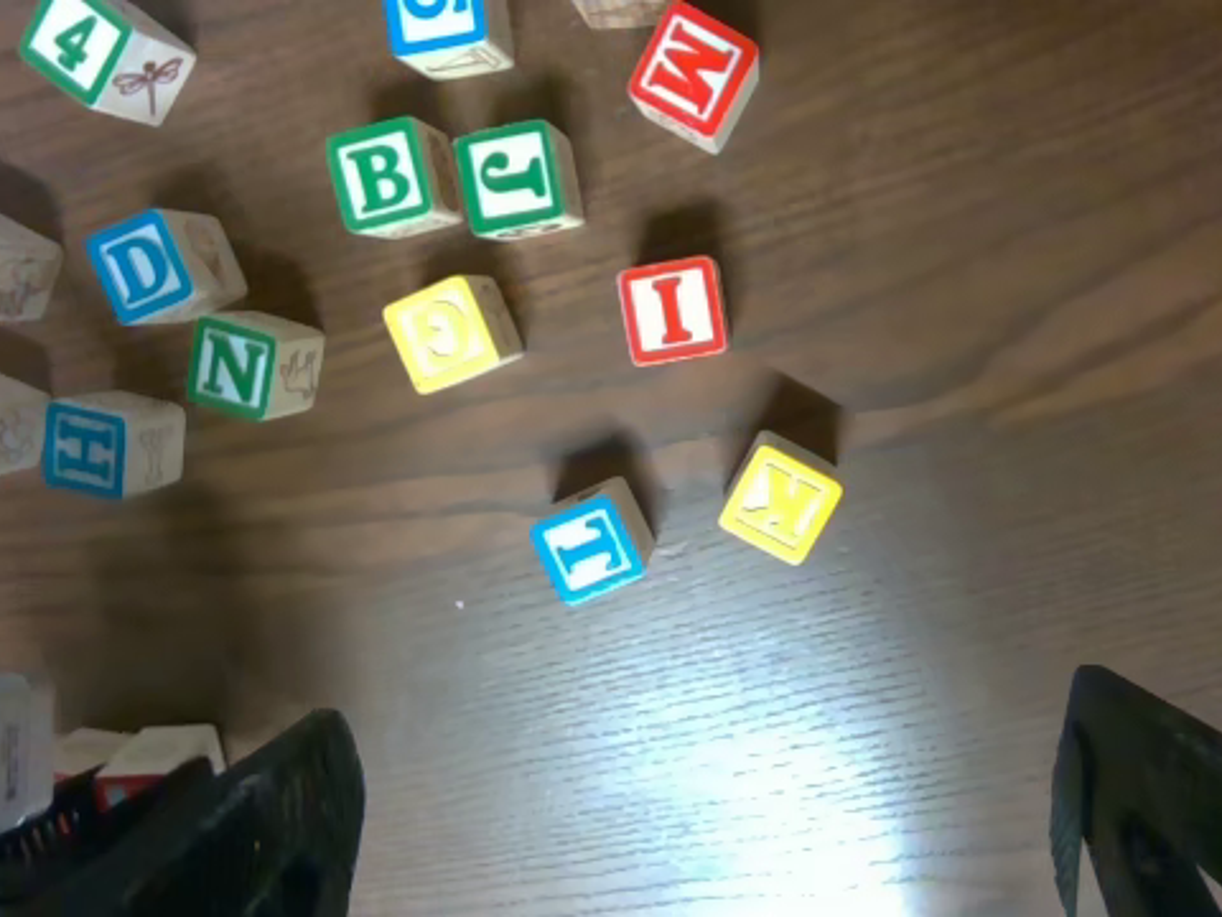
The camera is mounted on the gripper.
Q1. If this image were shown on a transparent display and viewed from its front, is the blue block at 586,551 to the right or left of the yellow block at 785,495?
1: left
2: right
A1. 1

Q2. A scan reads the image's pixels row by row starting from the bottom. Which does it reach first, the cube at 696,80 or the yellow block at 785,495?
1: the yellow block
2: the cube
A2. 1

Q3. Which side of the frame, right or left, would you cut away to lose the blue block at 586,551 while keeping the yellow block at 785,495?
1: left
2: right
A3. 1

